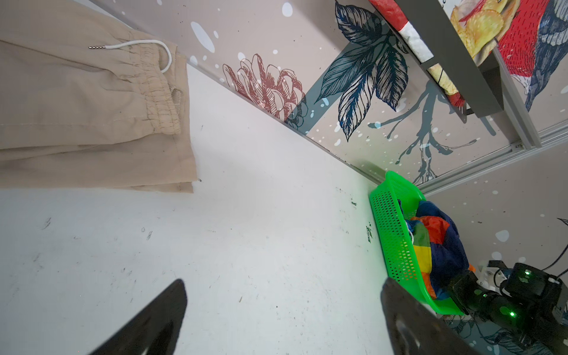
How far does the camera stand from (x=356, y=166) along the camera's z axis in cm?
77.8

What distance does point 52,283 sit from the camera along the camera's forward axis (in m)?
0.205

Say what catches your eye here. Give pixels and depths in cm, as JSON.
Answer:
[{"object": "green basket", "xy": [390, 221], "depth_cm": 57.4}, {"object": "beige shorts", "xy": [77, 107], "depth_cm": 24.7}, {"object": "striped shorts", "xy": [436, 245], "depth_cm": 54.8}]

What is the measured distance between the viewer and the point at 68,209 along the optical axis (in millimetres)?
236

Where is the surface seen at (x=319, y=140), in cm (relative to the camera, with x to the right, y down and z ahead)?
(12.4, -10.6, 68.0)

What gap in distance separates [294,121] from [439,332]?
1.955 ft

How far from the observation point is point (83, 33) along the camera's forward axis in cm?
28.9

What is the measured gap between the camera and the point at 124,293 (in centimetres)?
23.3

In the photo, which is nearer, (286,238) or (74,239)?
(74,239)

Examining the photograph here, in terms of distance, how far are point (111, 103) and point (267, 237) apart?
1.012 ft

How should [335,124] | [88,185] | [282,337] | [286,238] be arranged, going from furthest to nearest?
[335,124]
[286,238]
[282,337]
[88,185]

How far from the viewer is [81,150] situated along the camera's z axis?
0.836ft

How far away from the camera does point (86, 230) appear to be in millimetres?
237

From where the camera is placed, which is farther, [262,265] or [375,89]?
[375,89]

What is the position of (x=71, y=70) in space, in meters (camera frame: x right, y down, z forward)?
(-0.270, -0.123, 0.254)

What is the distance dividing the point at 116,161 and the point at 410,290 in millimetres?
654

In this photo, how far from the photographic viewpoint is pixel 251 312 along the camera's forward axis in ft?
1.004

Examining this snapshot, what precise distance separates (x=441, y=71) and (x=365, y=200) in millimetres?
408
